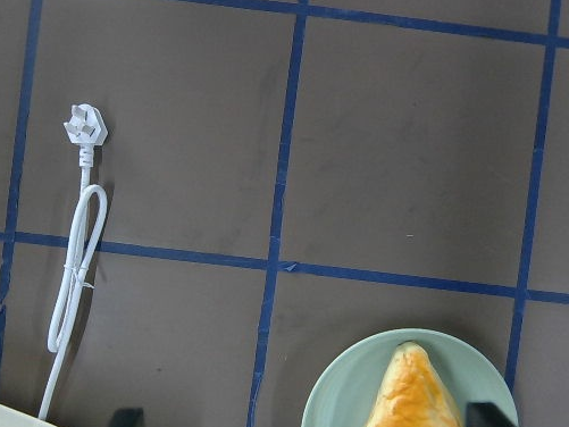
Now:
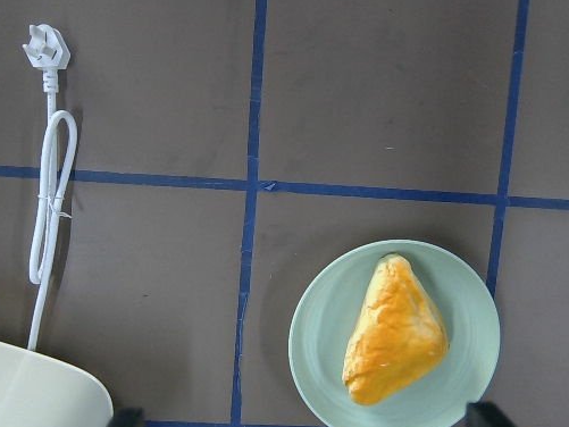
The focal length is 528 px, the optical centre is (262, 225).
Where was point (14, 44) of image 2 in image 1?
[55, 121]
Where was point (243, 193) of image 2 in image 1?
[263, 272]
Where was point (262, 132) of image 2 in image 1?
[285, 214]
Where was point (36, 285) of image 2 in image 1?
[53, 353]
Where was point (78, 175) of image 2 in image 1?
[105, 246]
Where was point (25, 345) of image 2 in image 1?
[36, 413]
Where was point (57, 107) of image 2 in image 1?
[90, 180]
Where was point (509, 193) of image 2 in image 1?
[528, 286]
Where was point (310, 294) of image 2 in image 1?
[325, 379]
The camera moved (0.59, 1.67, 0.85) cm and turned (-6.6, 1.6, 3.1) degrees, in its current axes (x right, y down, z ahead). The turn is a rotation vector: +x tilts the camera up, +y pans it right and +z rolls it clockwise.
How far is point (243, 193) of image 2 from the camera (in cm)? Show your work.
In image 1: (263, 272)
Lens distortion: small
Without the rotation = (263, 272) rotated by (6.6, -1.6, -3.1) degrees = (249, 211)
Parallax in y = 211 - 193 = 18 px
Pixels from centre = 211 - 225 = -14 px
Depth = (focal length · move down - pixels from centre · move ahead) / parallax = (528 · 1.67 - (-14) · 0.85) / 18 = (881.76 - (-11.9)) / 18 = 893.66 / 18 = 49.6 cm
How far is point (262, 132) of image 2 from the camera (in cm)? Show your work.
In image 1: (285, 214)
Lens distortion: small
Without the rotation = (285, 214) rotated by (6.6, -1.6, -3.1) degrees = (268, 152)
Parallax in y = 152 - 132 = 20 px
Pixels from centre = 152 - 225 = -73 px
Depth = (focal length · move down - pixels from centre · move ahead) / parallax = (528 · 1.67 - (-73) · 0.85) / 20 = (881.76 - (-62.05)) / 20 = 943.81 / 20 = 47.2 cm
